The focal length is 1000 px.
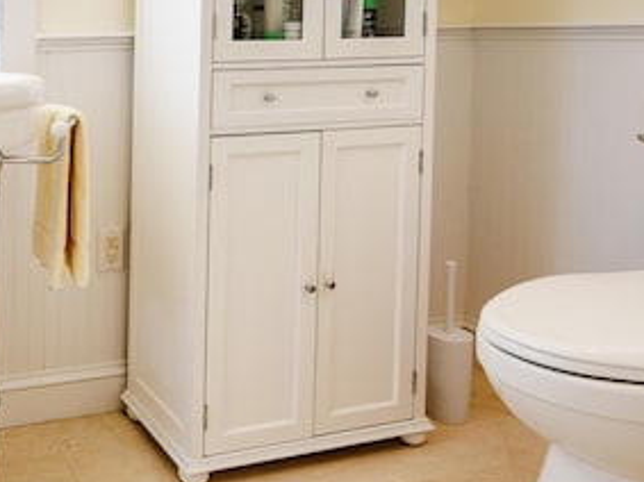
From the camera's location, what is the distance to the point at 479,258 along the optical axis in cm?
292

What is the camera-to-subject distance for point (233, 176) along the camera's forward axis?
6.72ft

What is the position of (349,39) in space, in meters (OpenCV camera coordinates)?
(0.06, -0.43, 2.12)

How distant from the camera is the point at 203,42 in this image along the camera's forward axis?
1966mm

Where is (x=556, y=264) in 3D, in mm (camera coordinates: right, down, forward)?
(589, 57, 2656)

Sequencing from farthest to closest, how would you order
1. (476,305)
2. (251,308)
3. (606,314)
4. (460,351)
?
(476,305) → (460,351) → (251,308) → (606,314)

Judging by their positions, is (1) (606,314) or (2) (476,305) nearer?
(1) (606,314)

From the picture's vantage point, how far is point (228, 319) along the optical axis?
6.89 feet

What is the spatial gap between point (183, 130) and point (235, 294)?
36 centimetres

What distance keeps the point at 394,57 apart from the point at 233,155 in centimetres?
43

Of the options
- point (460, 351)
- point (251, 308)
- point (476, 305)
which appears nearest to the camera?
point (251, 308)

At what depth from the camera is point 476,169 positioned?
2.90m

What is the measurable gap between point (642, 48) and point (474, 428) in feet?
3.17

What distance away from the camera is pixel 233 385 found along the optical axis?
2129 millimetres

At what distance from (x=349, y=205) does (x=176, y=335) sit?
47cm

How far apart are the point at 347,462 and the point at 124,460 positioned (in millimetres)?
497

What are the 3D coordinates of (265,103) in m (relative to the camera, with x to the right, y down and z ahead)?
(-0.12, -0.28, 2.05)

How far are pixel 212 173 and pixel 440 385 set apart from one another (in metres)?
0.85

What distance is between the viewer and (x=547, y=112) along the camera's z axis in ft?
8.62

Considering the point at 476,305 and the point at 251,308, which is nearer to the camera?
the point at 251,308

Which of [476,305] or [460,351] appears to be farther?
[476,305]

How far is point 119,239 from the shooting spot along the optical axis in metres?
2.41

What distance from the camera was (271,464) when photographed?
2.25 m
